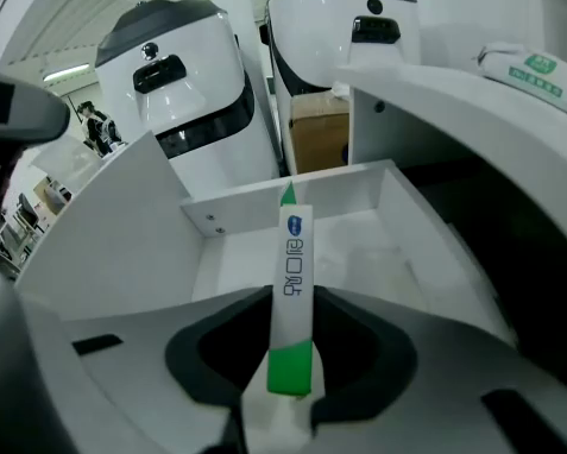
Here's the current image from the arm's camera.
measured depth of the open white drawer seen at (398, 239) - 21.8 centimeters
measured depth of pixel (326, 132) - 30.0 centimeters
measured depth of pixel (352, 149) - 21.7 centimeters
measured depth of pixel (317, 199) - 24.3 centimeters
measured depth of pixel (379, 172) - 21.6 centimeters
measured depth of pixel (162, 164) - 20.9 centimeters
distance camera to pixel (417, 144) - 20.4 centimeters
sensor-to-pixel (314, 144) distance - 32.4 centimeters
